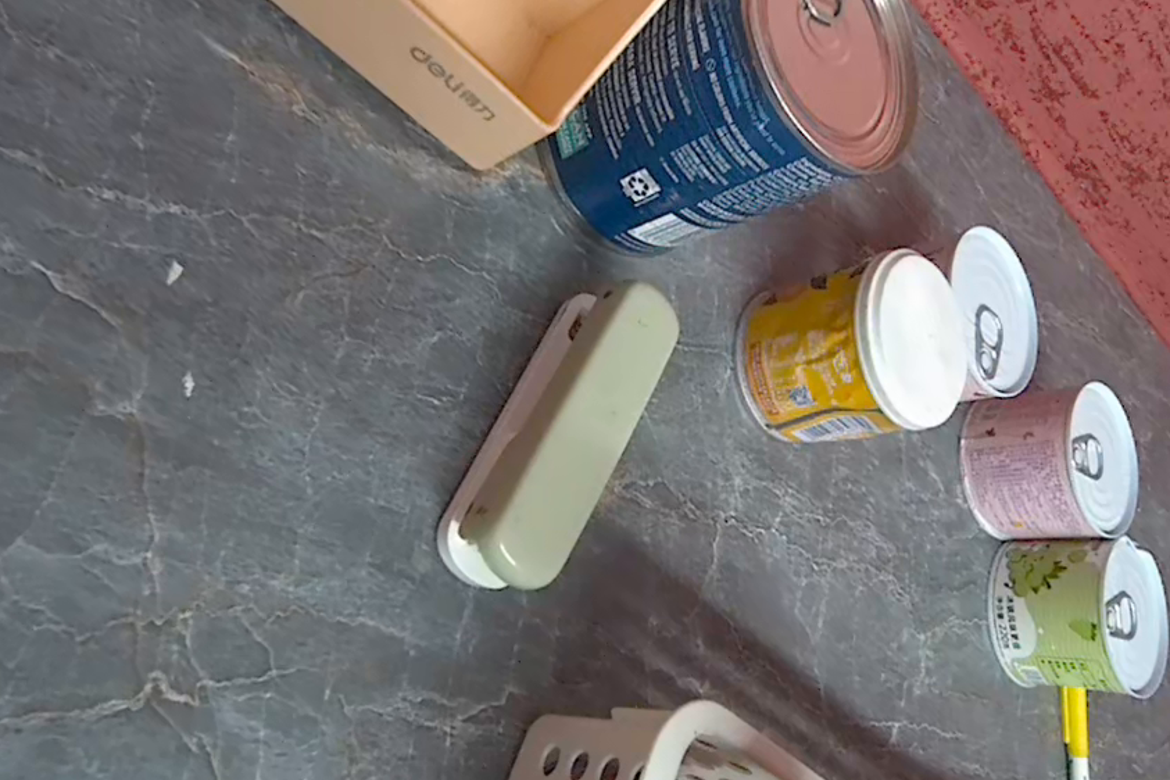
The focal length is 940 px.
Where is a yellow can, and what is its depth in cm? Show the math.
Pixel: (857, 350)
Edges: (742, 395), (964, 321)
Apparent size = sqrt((964 - 742)^2 + (395 - 321)^2) = 234 px
Real size ≈ 9.4 cm
Distance = focal length * real size / apparent size = 940 * 9.4 / 234 = 37.8 cm
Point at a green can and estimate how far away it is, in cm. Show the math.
Pixel: (1079, 593)
Edges: (988, 617), (1167, 617)
Apparent size = 1167 - 988 = 179 px
Real size ≈ 9.6 cm
Distance = focal length * real size / apparent size = 940 * 9.6 / 179 = 50.4 cm
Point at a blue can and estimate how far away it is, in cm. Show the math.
Pixel: (754, 95)
Edges: (660, 7), (822, 189)
Apparent size = sqrt((822 - 660)^2 + (189 - 7)^2) = 244 px
Real size ≈ 7.4 cm
Distance = focal length * real size / apparent size = 940 * 7.4 / 244 = 28.5 cm
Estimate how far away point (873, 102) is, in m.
0.31
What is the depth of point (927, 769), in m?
0.45
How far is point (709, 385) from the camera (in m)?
0.39
